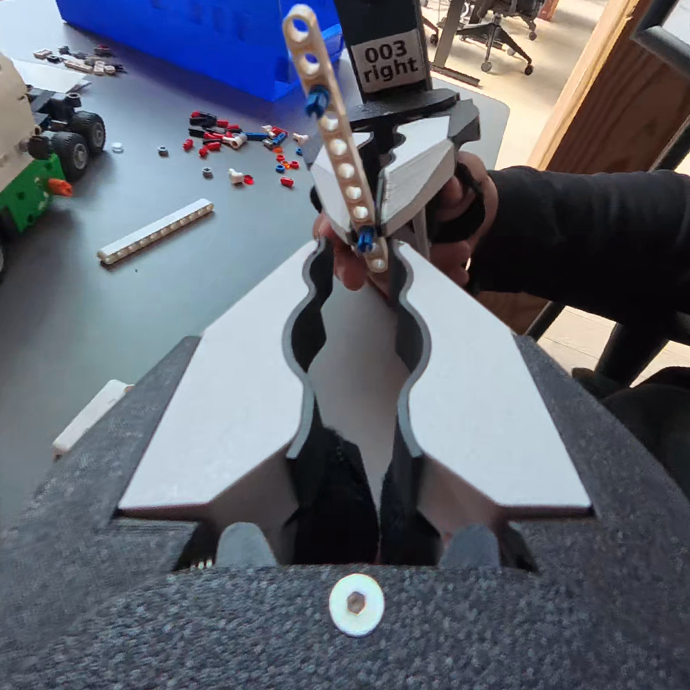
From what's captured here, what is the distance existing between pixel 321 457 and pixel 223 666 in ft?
0.489

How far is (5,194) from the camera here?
0.798 ft

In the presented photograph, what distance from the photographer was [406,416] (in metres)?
0.079

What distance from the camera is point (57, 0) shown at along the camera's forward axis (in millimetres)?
452

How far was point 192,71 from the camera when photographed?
0.454 metres

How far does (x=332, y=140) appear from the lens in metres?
0.126

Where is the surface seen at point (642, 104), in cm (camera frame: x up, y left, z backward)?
(36.9, -45.5, -62.4)

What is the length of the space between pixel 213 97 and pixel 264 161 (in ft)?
0.400

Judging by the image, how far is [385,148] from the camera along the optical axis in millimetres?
233

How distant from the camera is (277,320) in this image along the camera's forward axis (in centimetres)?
10.1

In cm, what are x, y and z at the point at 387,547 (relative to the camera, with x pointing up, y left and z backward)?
(-8.8, -2.0, -21.0)

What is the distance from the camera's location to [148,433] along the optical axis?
0.078m

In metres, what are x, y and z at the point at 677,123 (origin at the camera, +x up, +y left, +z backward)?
(0.340, -0.510, -0.626)

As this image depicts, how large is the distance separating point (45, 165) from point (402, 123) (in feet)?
0.727

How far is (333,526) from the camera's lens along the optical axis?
20.8 cm
